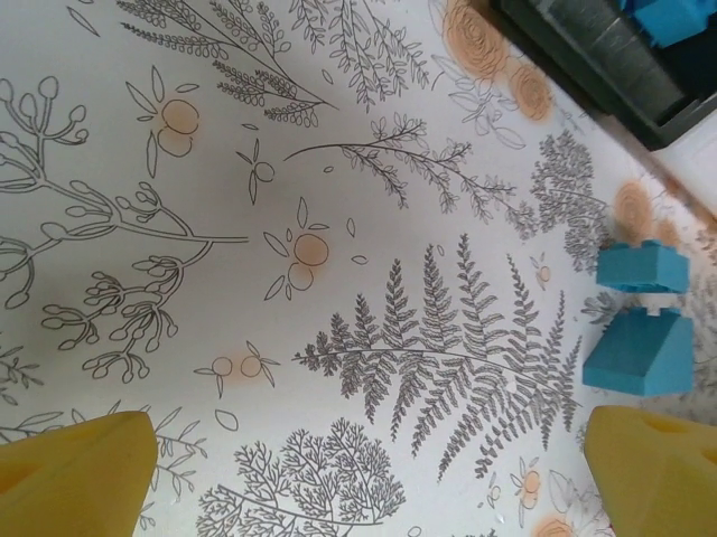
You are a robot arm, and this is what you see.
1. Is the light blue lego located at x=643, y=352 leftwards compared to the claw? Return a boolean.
false
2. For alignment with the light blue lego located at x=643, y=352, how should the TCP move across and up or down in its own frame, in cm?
13.7 centimeters to the right; 5.9 centimeters down
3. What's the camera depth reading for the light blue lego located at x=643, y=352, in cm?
21.4 centimeters
